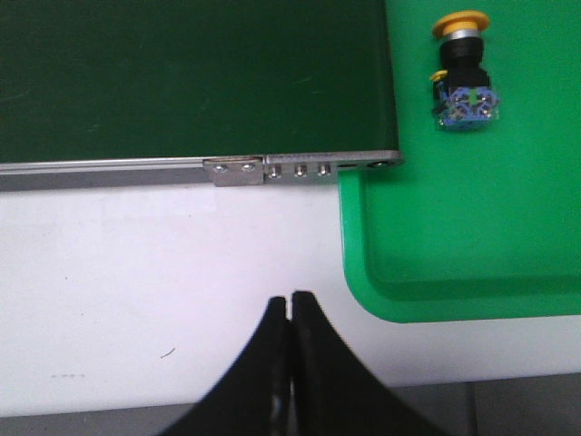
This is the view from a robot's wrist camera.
The off-center distance of the green tray at (465, 232) from the gripper centerline is 121 mm right.
Projected onto the approach axis, the distance from the fingertips to the green tray at (465, 232) comes to 185 mm.
